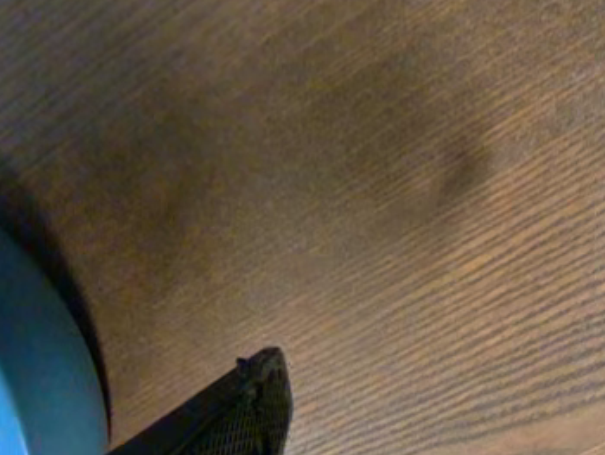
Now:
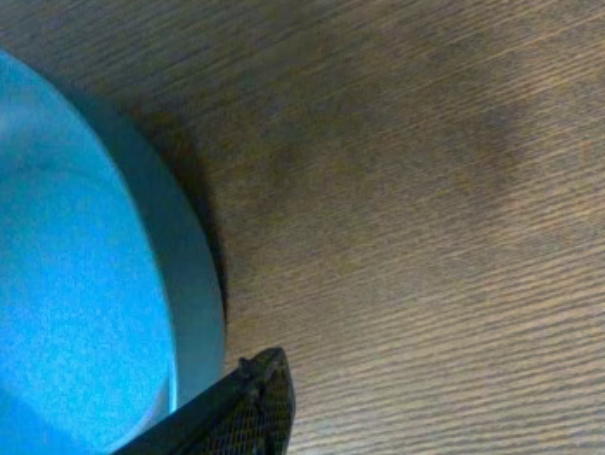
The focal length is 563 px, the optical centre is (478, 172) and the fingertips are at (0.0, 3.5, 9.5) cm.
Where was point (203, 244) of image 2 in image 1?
[70, 326]
